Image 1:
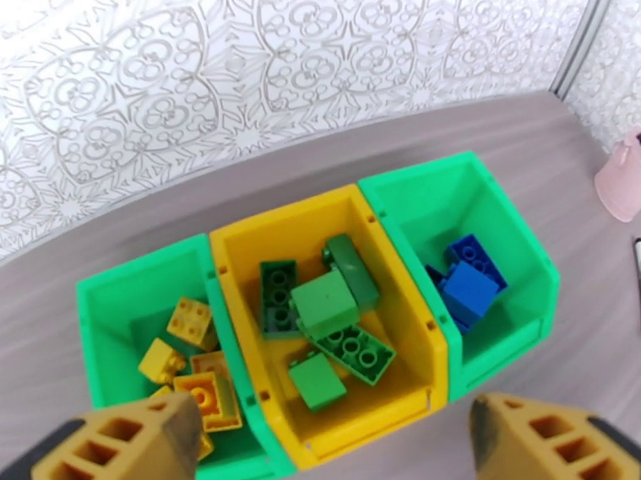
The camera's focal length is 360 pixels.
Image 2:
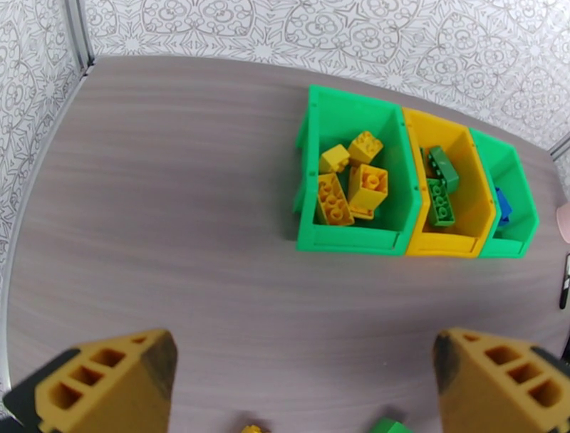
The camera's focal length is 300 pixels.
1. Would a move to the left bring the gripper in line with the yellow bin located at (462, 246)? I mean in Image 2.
no
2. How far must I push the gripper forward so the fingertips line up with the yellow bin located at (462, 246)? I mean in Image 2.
Approx. 0.206 metres.
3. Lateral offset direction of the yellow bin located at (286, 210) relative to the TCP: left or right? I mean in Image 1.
Should be left.
